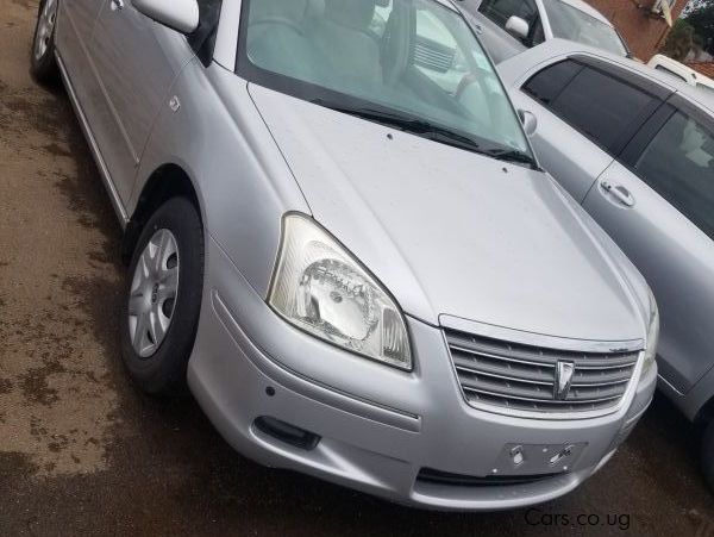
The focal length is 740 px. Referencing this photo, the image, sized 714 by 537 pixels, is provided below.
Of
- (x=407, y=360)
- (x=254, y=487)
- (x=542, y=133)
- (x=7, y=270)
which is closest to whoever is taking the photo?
(x=407, y=360)

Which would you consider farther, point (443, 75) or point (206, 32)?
point (443, 75)

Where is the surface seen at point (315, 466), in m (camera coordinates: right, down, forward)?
(-0.12, 0.57, 2.13)

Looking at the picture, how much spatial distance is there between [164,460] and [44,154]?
2.43 m

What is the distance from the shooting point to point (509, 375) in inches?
85.2

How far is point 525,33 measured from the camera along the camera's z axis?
6508mm

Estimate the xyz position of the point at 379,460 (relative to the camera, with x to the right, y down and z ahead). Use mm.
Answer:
(63, 550, 2119)

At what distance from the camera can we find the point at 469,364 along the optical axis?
211cm

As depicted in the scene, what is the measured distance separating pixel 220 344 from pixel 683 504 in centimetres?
241

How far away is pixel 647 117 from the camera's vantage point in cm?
435

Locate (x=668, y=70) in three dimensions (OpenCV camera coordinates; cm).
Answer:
(322, -205, 764)

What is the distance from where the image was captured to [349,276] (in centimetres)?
210

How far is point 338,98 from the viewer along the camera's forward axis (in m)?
2.83

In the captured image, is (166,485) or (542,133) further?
(542,133)

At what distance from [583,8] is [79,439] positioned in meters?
7.46

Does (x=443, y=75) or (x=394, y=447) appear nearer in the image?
(x=394, y=447)

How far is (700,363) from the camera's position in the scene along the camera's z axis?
3531 millimetres

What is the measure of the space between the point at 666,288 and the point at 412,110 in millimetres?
1686

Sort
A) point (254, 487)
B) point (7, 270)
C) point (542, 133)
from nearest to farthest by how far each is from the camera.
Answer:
point (254, 487) < point (7, 270) < point (542, 133)

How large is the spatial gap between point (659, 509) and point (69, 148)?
12.2ft

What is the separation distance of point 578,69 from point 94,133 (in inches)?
122

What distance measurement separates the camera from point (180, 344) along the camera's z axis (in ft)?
7.75

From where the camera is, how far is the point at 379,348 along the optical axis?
2066mm
